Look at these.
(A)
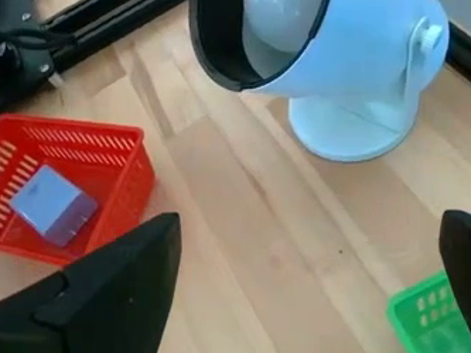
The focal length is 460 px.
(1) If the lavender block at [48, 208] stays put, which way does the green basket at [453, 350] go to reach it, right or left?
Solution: left
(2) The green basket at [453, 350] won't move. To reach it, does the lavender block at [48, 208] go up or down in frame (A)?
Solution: down
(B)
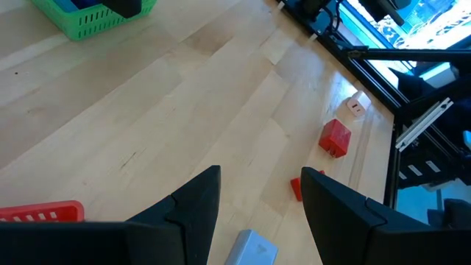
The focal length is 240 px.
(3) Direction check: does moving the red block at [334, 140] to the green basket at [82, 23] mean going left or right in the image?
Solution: left
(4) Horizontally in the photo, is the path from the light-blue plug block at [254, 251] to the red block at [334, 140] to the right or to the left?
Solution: right
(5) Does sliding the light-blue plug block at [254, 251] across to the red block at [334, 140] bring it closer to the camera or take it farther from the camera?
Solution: farther
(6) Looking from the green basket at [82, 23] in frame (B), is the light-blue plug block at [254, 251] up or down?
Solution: down
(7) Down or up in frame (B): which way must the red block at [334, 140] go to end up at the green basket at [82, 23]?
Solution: up
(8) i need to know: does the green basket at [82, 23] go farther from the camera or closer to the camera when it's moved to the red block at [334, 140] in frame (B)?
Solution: farther
